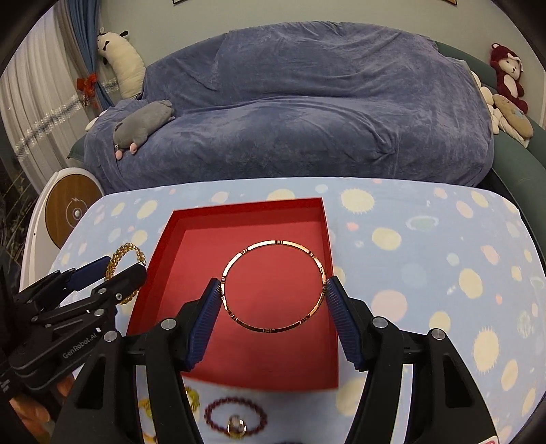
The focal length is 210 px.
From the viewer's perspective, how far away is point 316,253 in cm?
28.6

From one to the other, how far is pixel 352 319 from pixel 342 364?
0.528ft

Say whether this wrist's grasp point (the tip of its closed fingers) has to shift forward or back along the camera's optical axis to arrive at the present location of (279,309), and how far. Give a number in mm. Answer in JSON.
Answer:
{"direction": "forward", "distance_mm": 114}

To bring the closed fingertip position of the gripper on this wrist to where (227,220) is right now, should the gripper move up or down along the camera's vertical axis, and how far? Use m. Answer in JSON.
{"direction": "up", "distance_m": 0.051}

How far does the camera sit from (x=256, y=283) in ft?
0.89

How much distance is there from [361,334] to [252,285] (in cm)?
21.5

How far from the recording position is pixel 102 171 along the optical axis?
3.005 ft

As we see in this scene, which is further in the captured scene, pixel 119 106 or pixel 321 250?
pixel 119 106

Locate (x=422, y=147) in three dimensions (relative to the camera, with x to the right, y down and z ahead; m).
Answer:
(0.589, -0.329, 0.643)

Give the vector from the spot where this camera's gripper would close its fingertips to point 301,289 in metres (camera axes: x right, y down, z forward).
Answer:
(0.033, 0.038, 0.127)

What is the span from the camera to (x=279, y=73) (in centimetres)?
90.2

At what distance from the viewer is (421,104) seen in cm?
68.8

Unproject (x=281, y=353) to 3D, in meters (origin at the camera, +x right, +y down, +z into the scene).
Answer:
(0.008, 0.136, 0.206)

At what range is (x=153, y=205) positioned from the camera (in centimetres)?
43.7

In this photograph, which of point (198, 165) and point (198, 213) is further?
point (198, 165)

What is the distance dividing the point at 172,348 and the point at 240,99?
1240 millimetres

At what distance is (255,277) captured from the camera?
0.913 ft

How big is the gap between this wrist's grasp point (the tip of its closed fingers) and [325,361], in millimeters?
134

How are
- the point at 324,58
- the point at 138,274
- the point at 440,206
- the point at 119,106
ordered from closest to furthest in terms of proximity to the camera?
the point at 138,274, the point at 440,206, the point at 324,58, the point at 119,106

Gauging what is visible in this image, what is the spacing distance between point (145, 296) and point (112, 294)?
0.510 feet

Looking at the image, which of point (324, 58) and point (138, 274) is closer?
point (138, 274)

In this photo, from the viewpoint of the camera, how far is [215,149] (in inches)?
31.70

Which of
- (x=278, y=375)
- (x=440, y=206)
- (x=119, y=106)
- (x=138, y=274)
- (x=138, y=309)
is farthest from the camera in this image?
(x=119, y=106)

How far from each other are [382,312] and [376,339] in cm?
18.7

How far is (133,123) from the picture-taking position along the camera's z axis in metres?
0.85

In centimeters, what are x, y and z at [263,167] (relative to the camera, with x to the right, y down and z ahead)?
(-4.3, -25.2, 82.7)

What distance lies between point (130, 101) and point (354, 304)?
5.729ft
